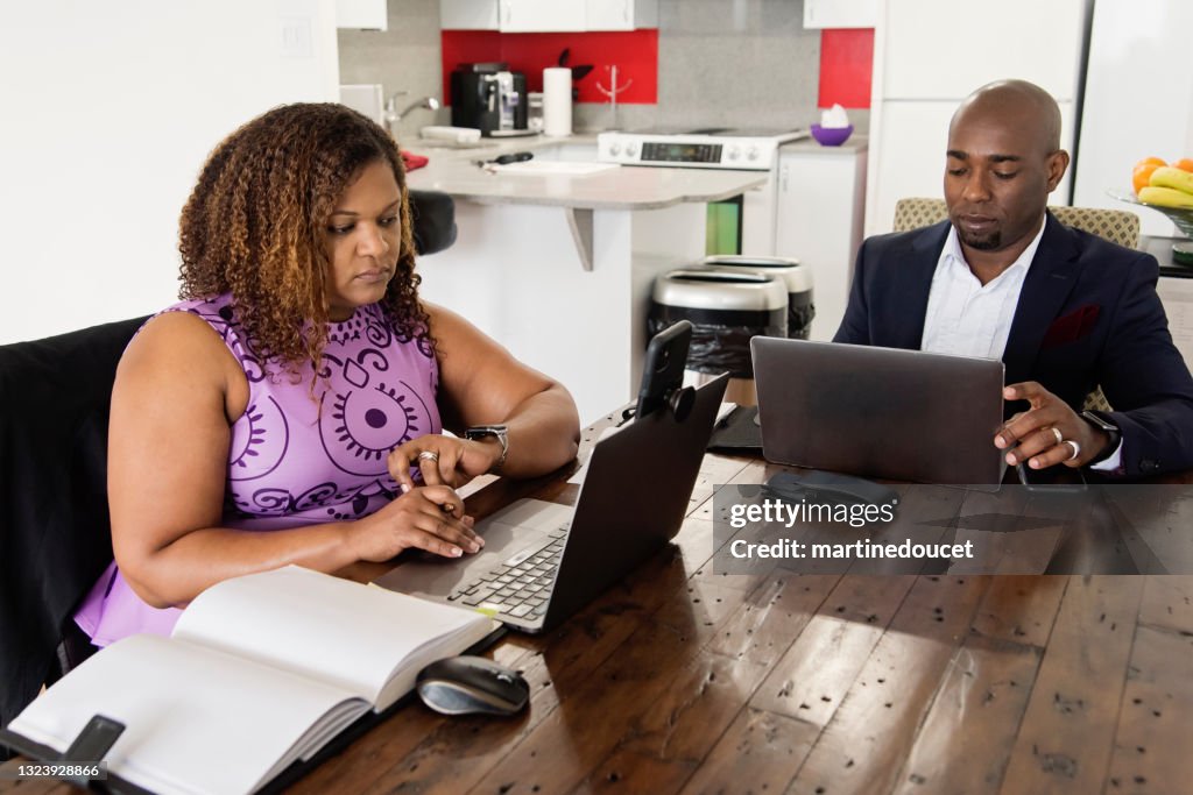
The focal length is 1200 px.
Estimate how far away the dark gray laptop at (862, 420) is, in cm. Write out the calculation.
Opposite edges: (756, 396), (1003, 422)
Real size ≈ 33.0 cm
Size in pixels = √((1003 − 756)² + (422 − 396)²) = 248 px
Depth = focal length × real size / size in pixels = 1200 × 33.0 / 248 = 159.7 cm
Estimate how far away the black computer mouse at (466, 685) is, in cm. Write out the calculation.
Opposite edges: (415, 685), (529, 685)
Real size ≈ 10.1 cm
Size in pixels = 529 − 415 = 114 px
Depth = focal length × real size / size in pixels = 1200 × 10.1 / 114 = 106.3 cm
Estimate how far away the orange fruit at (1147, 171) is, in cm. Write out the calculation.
Opposite edges: (1133, 193), (1165, 161)
Real size ≈ 10.8 cm
Size in pixels = √((1165 − 1133)² + (193 − 161)²) = 45 px
Depth = focal length × real size / size in pixels = 1200 × 10.8 / 45 = 288.0 cm
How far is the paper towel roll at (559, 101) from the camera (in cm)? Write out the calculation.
Opposite edges: (557, 66), (557, 137)
Real size ≈ 34.6 cm
Size in pixels = 137 − 66 = 71 px
Depth = focal length × real size / size in pixels = 1200 × 34.6 / 71 = 584.8 cm
